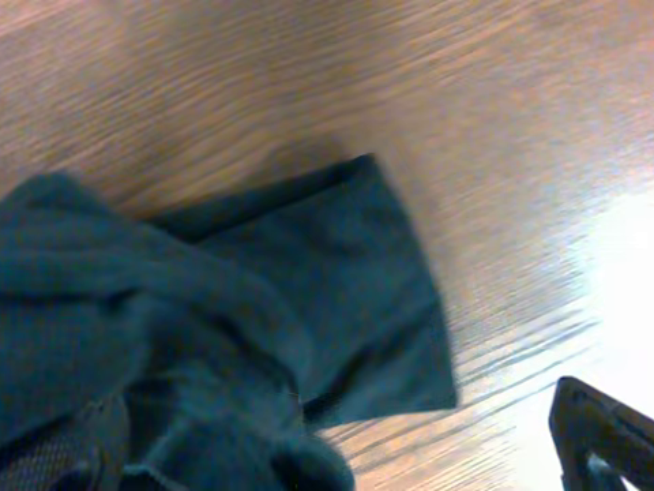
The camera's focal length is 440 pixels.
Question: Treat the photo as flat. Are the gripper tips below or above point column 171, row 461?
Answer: above

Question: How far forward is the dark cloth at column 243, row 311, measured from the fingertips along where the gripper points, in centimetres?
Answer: 8.3cm

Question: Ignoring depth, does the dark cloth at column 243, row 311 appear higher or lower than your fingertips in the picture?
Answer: higher

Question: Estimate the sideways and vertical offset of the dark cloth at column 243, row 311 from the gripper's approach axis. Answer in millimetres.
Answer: left: 41mm, down: 34mm

